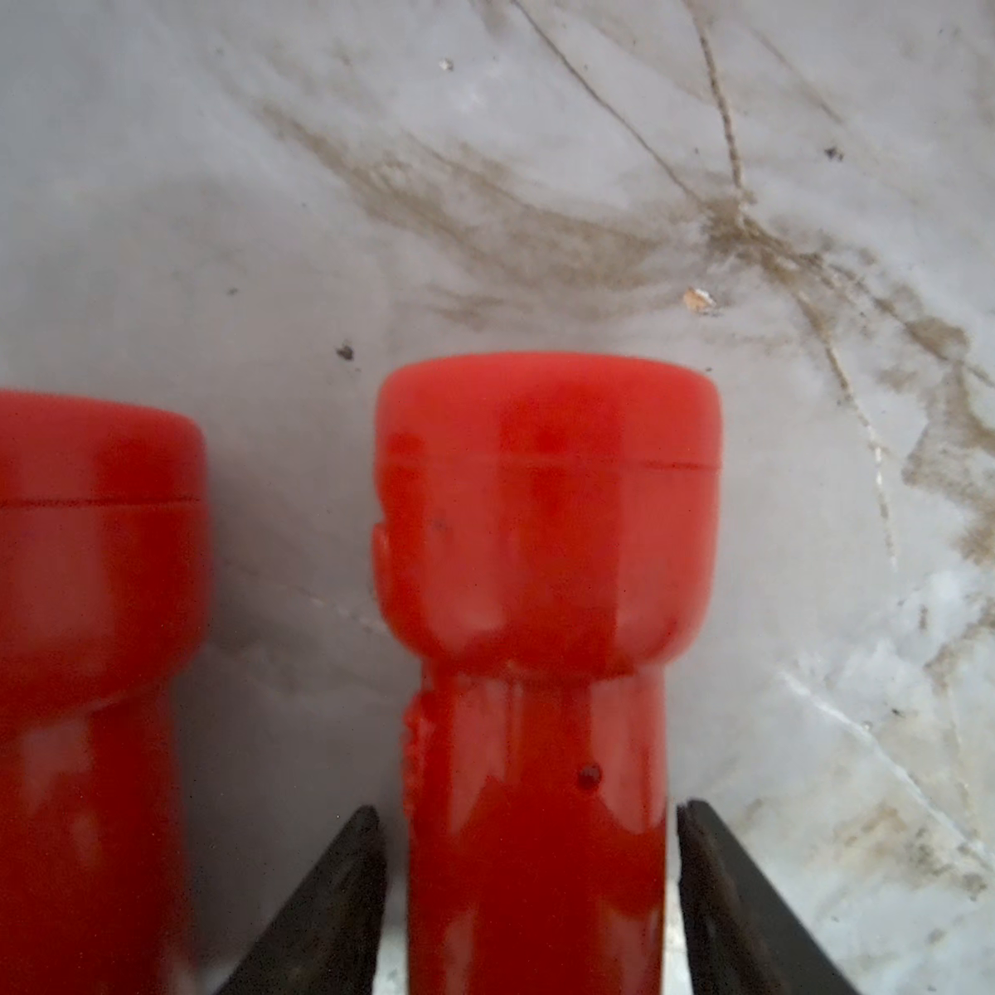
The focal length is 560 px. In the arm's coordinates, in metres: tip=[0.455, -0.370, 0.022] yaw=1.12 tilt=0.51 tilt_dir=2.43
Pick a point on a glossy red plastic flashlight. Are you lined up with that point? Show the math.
Glossy red plastic flashlight: at (519, 872)
Where the gripper would land: (530, 832)
Gap right in the image ≈ -0.006 m
Gap up in the image ≈ 0.012 m, ignoring height (the point only appears below the landing spot because of the viewpoint)
Image right, in the arm's axes = (cos(yaw), sin(yaw)) = (cos(1.12), sin(1.12)) = (0.436, 0.900)
Image up, in the arm's axes = (-sin(yaw), cos(yaw)) = (-0.900, 0.436)
Move = gap right · image right + gap up · image up = -0.006 · (0.436, 0.900) + 0.012 · (-0.900, 0.436) = (-0.013, 0.000) m
Goal = tip + move = (0.455, -0.370) + (-0.013, 0.000) = (0.442, -0.370) m
Length of the move = √((-0.013)² + 0.000²) = 0.013 m
Lined up (within 0.02 m)? 0.013 < 0.02, so yes
